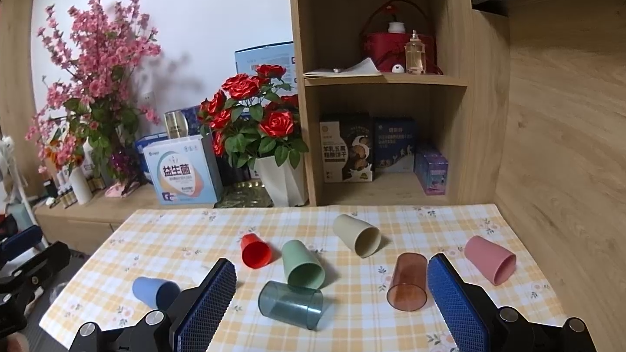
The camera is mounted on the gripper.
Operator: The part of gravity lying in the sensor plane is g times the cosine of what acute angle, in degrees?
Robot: 24
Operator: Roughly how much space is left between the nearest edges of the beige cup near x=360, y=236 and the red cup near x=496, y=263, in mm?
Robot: 189
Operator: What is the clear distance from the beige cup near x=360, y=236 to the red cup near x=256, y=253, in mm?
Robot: 150
